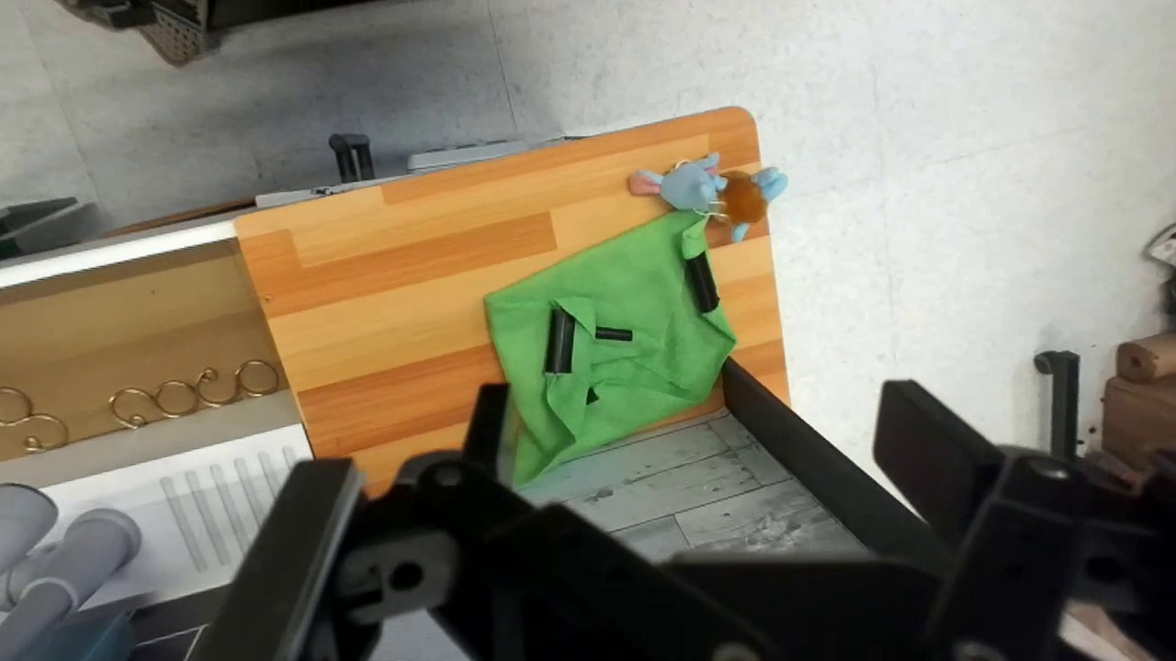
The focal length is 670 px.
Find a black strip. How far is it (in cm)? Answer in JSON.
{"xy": [700, 278], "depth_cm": 53.6}
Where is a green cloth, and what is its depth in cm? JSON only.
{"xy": [618, 285], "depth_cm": 53.4}
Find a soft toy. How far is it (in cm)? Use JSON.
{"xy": [732, 196], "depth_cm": 51.3}
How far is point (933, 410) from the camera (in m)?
0.138
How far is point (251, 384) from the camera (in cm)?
61.9
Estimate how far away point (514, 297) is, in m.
0.523
